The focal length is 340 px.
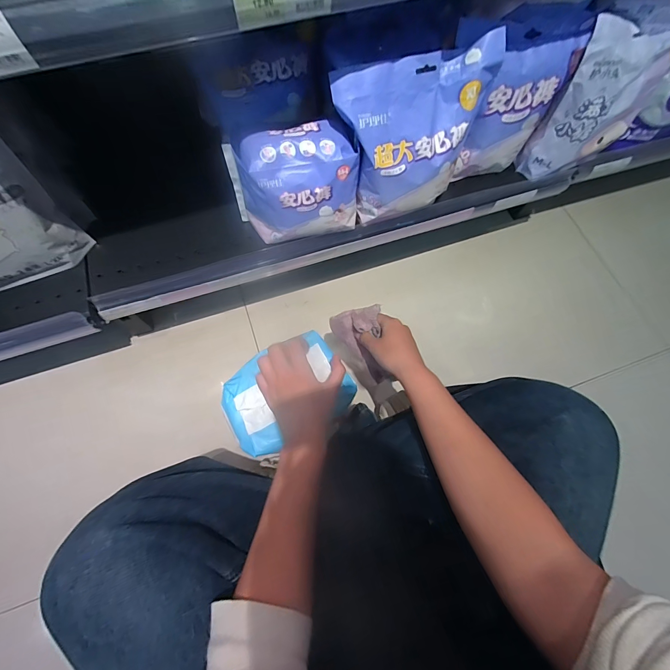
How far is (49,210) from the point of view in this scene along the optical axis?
1.543 feet

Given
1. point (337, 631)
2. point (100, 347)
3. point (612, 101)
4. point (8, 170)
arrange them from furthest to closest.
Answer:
point (100, 347), point (612, 101), point (8, 170), point (337, 631)

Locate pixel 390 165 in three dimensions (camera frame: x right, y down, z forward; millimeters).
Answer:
(78, -238, 474)

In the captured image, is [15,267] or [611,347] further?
[611,347]

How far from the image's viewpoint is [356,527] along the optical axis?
37.5 cm

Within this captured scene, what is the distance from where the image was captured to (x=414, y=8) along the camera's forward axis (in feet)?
1.553

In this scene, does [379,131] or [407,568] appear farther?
[379,131]

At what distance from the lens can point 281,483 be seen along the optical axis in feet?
1.189

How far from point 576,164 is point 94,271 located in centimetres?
88.7

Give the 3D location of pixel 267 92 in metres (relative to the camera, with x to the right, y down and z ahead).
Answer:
(-0.108, -0.388, 0.542)

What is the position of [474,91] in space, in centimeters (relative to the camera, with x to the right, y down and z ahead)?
(18.6, -32.5, 45.1)

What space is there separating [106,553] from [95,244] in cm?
47.4

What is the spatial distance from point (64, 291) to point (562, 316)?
1146 millimetres

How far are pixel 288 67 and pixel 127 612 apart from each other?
697 millimetres

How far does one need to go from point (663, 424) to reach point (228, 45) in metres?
1.135

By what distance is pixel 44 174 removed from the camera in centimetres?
48.4

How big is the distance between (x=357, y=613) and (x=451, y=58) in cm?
66.0

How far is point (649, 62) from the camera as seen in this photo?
1.706ft

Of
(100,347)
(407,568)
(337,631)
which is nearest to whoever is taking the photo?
(337,631)

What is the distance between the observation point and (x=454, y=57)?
44.5cm

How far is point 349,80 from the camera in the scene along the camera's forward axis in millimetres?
408

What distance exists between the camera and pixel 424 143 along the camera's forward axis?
470 mm

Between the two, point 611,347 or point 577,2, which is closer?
point 577,2
